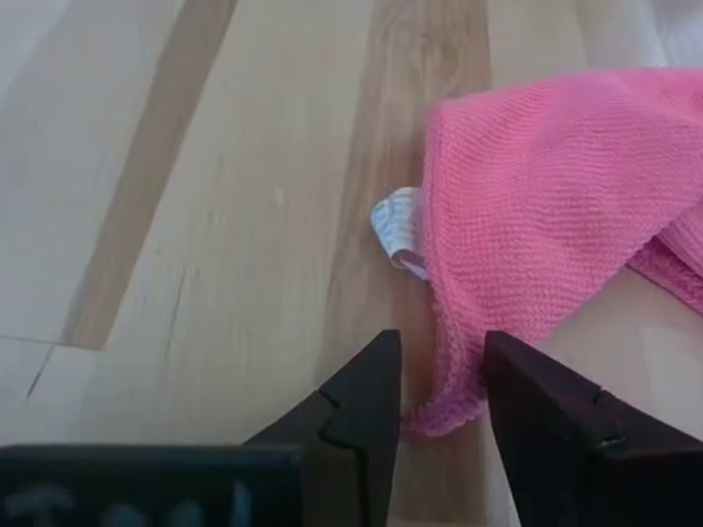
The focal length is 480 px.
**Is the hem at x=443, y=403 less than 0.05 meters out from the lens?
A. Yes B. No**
B

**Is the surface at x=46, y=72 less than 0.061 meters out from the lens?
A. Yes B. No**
B

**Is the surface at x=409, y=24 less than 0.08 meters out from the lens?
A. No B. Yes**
A

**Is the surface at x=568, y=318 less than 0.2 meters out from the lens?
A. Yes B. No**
A

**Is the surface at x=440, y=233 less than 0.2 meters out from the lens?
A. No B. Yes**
B

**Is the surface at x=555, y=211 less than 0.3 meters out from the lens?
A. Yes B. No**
A

